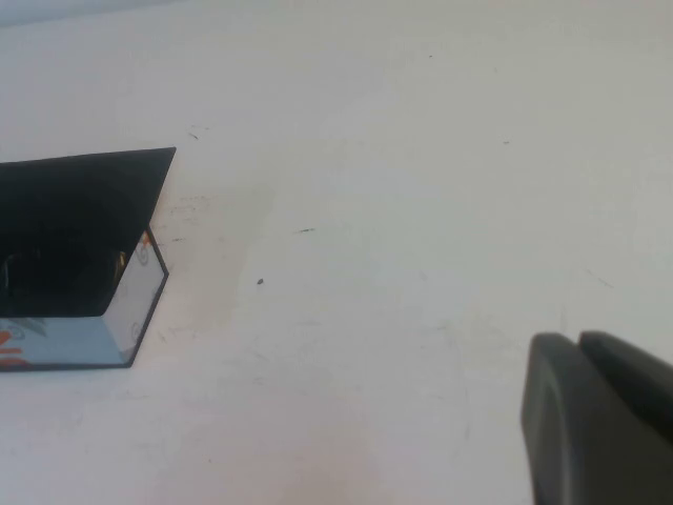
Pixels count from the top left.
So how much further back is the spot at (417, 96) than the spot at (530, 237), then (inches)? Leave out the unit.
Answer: 5.4
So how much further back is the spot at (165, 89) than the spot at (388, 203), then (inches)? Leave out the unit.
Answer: 6.1
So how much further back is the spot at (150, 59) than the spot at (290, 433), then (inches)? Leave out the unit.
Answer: 12.6
